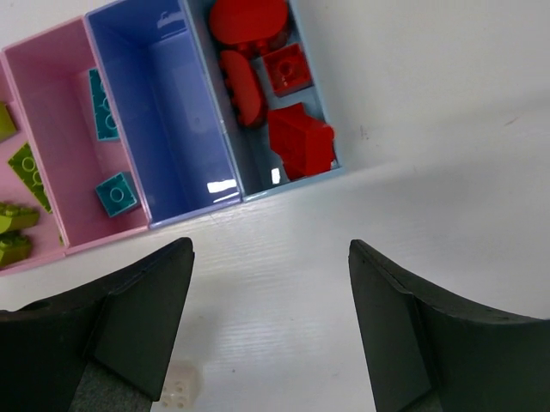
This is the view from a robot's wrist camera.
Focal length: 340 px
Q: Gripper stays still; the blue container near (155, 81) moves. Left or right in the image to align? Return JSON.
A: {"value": "right"}
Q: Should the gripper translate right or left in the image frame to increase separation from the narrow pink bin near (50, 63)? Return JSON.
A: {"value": "right"}
